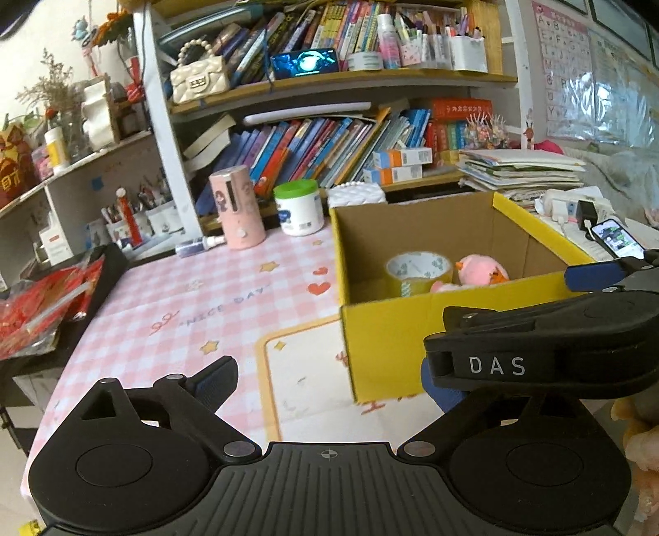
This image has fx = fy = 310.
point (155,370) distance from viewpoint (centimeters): 34.7
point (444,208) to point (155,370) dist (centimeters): 44.3
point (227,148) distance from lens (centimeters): 66.2
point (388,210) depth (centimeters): 39.0
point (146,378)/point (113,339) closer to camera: point (146,378)
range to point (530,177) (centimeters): 54.6
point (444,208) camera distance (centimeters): 38.8
